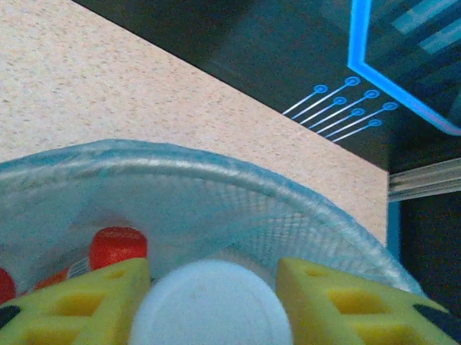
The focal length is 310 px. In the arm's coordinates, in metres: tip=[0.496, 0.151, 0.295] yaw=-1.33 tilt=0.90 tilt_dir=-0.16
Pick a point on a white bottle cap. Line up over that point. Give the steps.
White bottle cap: at (209, 305)
Where the gripper would land: (212, 273)
Gap right in the picture ≈ -0.012 m
Gap up in the picture ≈ -0.007 m
Picture right, in the arm's axes = (cos(yaw), sin(yaw)) = (cos(-1.33), sin(-1.33)) = (0.238, -0.971)
Picture up, in the arm's axes = (-sin(yaw), cos(yaw)) = (0.971, 0.238)
Move = gap right * picture right + gap up * picture up = -0.012 * (0.238, -0.971) + (-0.007) * (0.971, 0.238) = (-0.010, 0.010) m
Target = tip + move = (0.496, 0.151) + (-0.010, 0.010) = (0.486, 0.161) m
Distance to move = sqrt((-0.010)^2 + 0.010^2) = 0.014 m
Lined up already (within 0.02 m)? 0.014 < 0.02, so yes
